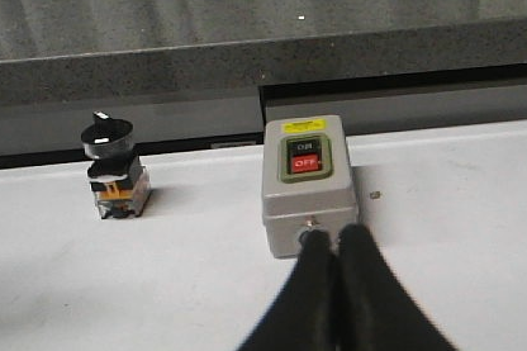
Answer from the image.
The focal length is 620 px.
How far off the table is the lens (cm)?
The camera is at 26.3 centimeters.
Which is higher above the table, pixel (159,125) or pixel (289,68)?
Pixel (289,68) is higher.
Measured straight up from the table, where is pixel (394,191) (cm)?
It's 0.0 centimeters up.
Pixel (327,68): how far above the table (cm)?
Its height is 6.7 centimeters.
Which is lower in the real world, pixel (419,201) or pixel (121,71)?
It's pixel (419,201).
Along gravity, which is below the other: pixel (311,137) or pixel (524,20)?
It's pixel (311,137).
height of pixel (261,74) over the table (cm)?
It's 6.6 centimeters up.
